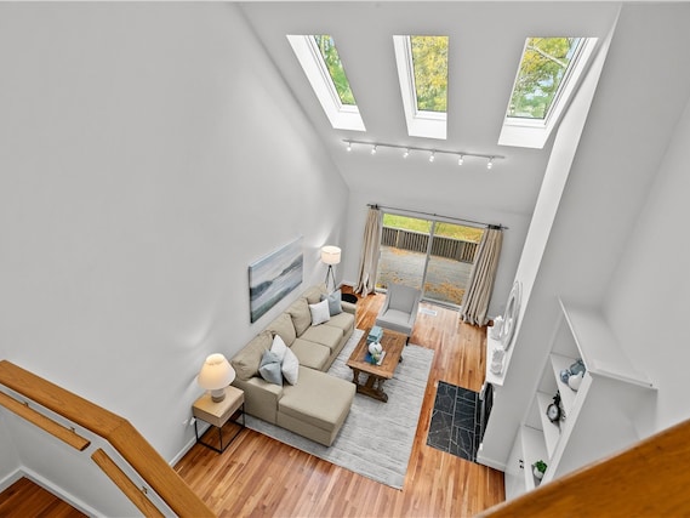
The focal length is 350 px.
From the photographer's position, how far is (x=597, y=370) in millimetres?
1877

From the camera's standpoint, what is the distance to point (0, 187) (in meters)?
1.74

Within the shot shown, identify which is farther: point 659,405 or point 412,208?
point 412,208

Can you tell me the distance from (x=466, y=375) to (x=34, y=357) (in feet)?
15.6

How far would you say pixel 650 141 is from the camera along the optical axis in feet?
6.86

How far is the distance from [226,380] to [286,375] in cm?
80

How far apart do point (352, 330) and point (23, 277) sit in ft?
14.0

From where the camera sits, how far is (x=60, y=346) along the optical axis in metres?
2.17

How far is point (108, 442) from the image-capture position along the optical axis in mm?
1123

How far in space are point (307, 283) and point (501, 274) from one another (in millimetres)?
3459

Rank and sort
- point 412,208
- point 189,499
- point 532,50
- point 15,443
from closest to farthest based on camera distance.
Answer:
point 189,499 < point 15,443 < point 532,50 < point 412,208

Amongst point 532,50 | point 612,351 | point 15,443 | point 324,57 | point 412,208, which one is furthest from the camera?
point 412,208

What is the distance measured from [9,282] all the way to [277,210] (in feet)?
9.07

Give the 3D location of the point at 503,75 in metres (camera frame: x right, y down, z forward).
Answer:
(1.35, -1.55, 2.92)

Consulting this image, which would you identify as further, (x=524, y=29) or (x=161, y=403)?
(x=161, y=403)

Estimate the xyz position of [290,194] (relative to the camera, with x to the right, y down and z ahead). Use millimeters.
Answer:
(-712, -844, 4576)

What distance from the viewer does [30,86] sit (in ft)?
5.85

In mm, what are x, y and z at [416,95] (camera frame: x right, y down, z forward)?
(797, -1816, 3849)

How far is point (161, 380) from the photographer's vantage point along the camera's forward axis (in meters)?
3.04

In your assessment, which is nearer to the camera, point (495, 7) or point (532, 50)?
point (495, 7)

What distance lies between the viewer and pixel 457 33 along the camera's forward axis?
8.63 ft

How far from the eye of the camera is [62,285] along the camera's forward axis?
2.12m

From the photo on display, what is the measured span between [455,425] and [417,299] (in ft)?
7.16
